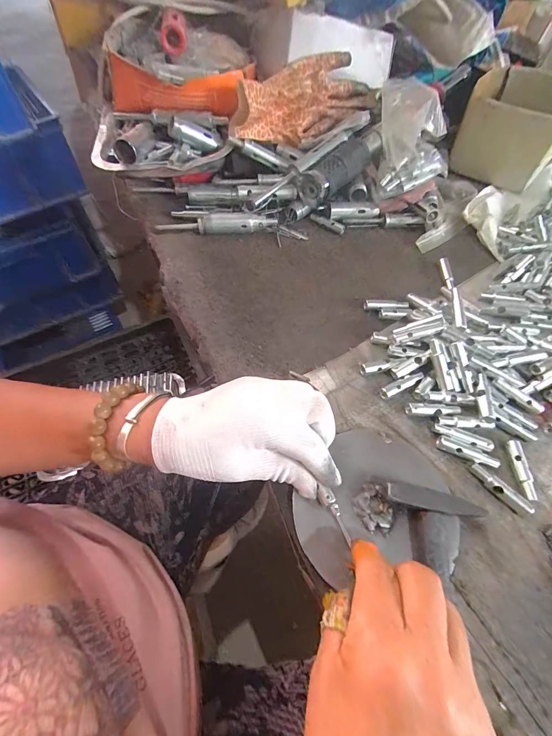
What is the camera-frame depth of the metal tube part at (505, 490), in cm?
27.8
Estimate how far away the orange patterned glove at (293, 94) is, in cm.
44.8
